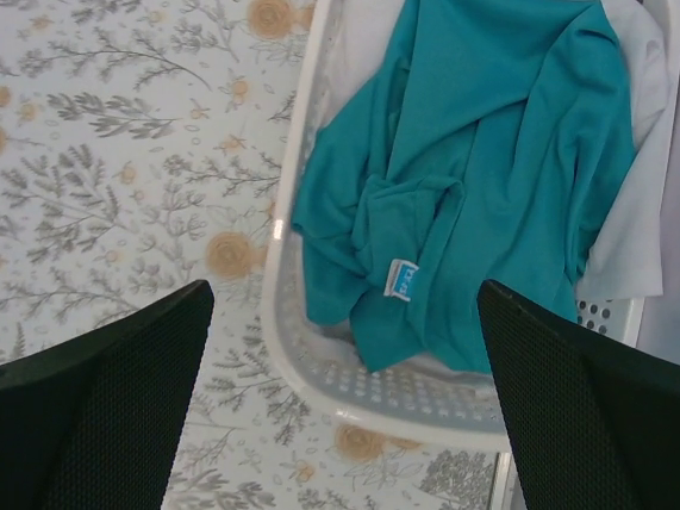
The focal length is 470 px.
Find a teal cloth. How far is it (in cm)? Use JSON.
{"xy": [479, 159], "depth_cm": 30.1}
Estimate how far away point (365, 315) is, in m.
0.32
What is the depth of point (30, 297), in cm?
37.8
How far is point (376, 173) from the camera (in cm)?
30.9
